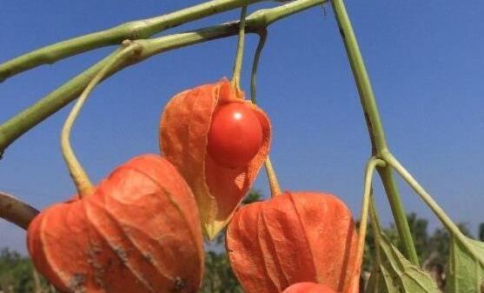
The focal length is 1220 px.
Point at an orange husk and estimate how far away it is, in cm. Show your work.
Location: (122, 235)
Endpoints: (30, 254), (197, 219)
Size in pixels = √((197 − 30)² + (254 − 219)²) = 171 px
Physical size ≈ 3.9 cm
Distance from the camera = focal length × physical size ÷ size in pixels = 1220 × 3.9 ÷ 171 = 27.8 cm
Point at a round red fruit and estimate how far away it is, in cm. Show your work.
Location: (235, 135)
Endpoints: (229, 167), (239, 103)
Size in pixels = √((239 − 229)² + (167 − 103)²) = 65 px
Physical size ≈ 1.8 cm
Distance from the camera = focal length × physical size ÷ size in pixels = 1220 × 1.8 ÷ 65 = 33.8 cm
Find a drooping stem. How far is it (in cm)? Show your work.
Location: (254, 100)
Endpoints: (259, 30), (273, 196)
Size in pixels = √((273 − 259)² + (196 − 30)²) = 167 px
Physical size ≈ 4.8 cm
Distance from the camera = focal length × physical size ÷ size in pixels = 1220 × 4.8 ÷ 167 = 35.1 cm
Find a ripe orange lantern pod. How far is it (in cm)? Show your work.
Location: (215, 147)
Endpoints: (207, 84), (224, 225)
Size in pixels = √((224 − 207)² + (225 − 84)²) = 142 px
Physical size ≈ 3.9 cm
Distance from the camera = focal length × physical size ÷ size in pixels = 1220 × 3.9 ÷ 142 = 33.5 cm
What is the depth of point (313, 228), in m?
0.326
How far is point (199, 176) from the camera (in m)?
0.329
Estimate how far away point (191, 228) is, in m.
0.286
